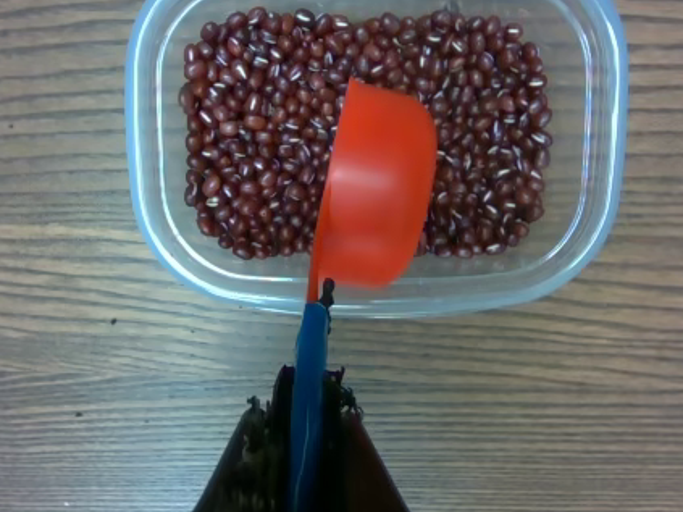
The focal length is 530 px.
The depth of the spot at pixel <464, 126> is 20.3 centimetres.
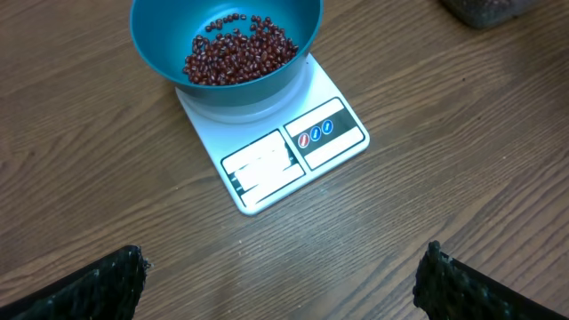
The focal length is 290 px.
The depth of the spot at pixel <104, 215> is 29.3 centimetres.
